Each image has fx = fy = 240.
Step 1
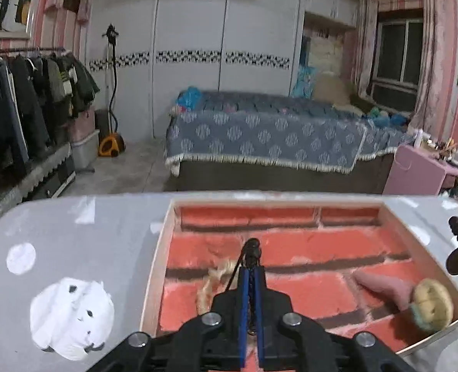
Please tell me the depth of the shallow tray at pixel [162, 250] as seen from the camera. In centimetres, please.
Roughly 24 centimetres.
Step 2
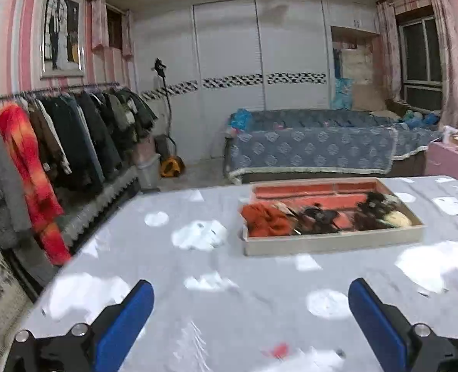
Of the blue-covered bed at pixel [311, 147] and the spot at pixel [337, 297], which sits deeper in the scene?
Probably the blue-covered bed at pixel [311, 147].
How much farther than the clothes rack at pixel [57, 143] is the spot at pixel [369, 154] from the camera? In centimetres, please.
That's about 45 centimetres.
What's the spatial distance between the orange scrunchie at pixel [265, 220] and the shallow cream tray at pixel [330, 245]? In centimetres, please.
Best guess: 12 centimetres.
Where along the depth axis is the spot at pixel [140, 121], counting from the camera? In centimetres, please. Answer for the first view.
Maybe 312 centimetres.
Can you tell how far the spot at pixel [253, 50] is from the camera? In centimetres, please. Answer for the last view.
309 centimetres or so.
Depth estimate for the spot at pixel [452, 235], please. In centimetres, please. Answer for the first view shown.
Around 29 centimetres.
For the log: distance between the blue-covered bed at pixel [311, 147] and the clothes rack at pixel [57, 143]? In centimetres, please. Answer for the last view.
164 centimetres
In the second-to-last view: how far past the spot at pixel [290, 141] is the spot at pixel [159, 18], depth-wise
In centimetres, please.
110 centimetres farther.
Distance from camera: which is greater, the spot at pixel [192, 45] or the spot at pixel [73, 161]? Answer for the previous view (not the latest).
the spot at pixel [192, 45]
